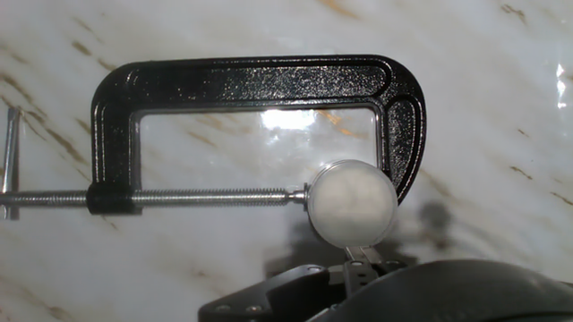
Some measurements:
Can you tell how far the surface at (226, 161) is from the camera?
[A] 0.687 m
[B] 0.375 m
B

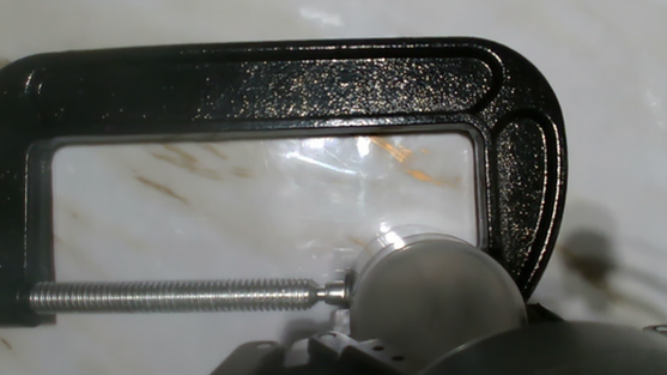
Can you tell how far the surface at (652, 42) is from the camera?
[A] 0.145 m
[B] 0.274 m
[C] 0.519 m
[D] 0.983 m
B

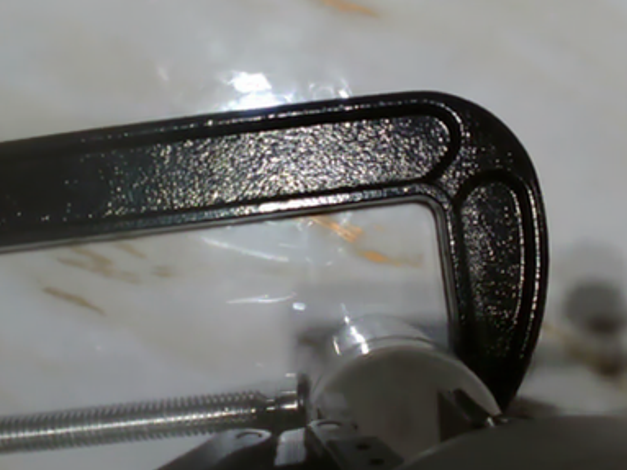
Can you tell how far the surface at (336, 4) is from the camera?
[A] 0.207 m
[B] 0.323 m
B

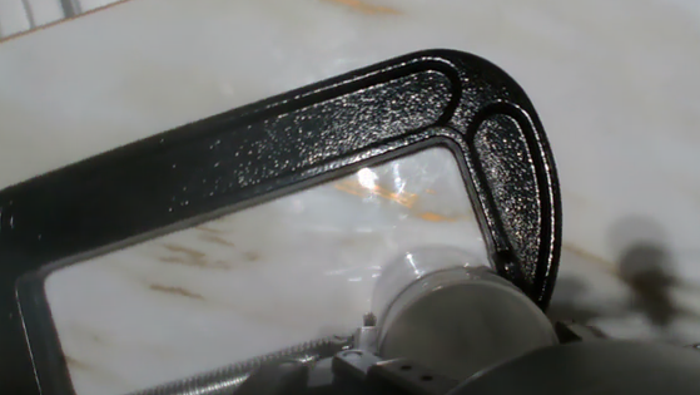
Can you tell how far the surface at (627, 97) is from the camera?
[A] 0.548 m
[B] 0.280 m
B

